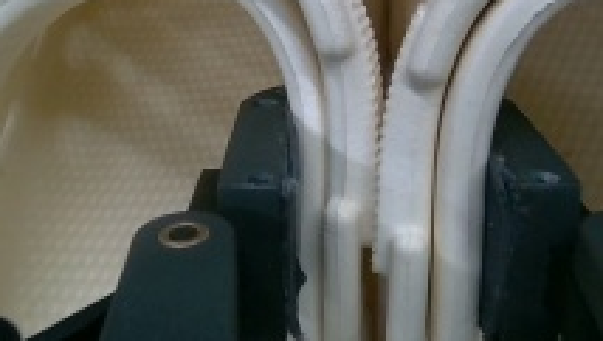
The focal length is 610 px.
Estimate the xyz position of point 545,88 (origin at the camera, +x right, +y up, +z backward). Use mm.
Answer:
(59, 20, -145)

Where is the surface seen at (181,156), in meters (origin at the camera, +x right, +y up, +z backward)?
(-0.032, 0.004, -0.166)

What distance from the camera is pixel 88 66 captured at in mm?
155

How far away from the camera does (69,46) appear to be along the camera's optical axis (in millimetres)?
148

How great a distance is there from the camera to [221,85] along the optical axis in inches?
6.36

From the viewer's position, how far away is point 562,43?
14.5 centimetres

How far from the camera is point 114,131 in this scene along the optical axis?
164 millimetres

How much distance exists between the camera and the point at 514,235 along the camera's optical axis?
2.93 inches

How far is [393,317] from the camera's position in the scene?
0.291 ft

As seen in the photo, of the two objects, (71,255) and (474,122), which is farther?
(71,255)

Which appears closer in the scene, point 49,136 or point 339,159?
point 339,159

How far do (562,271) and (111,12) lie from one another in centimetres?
12.1

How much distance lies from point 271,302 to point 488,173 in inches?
1.30

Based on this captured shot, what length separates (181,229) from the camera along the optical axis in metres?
0.07

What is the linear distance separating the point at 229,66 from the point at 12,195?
0.199 feet

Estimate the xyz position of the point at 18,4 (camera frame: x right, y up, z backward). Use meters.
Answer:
(-0.047, 0.028, -0.101)

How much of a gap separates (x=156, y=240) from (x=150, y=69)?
0.10 metres

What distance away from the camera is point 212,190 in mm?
85

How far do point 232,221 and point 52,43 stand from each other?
89 millimetres

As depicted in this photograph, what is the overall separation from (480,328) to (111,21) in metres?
0.11

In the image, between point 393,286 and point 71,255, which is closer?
point 393,286
